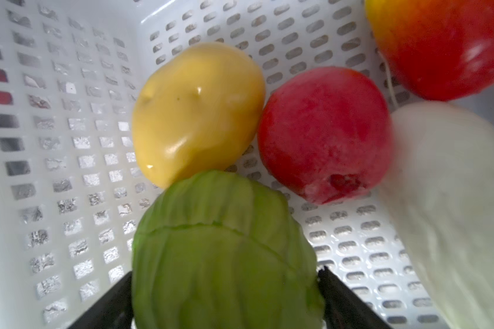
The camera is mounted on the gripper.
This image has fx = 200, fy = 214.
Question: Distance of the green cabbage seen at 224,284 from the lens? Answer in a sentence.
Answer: The green cabbage seen at 224,284 sits 63 millimetres from the camera.

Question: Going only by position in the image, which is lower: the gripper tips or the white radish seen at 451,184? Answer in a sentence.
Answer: In the image, the gripper tips appear lower than the white radish seen at 451,184.

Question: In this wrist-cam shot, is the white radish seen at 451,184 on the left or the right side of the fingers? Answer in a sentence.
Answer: Horizontally, the white radish is offset from the gripper to the right.

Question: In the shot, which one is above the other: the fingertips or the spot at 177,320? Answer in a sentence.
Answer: In the shot, the fingertips are above the spot at 177,320.

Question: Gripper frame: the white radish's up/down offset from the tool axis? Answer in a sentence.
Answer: To line the gripper up with the white radish in its own frame, it must move 48 millimetres up.

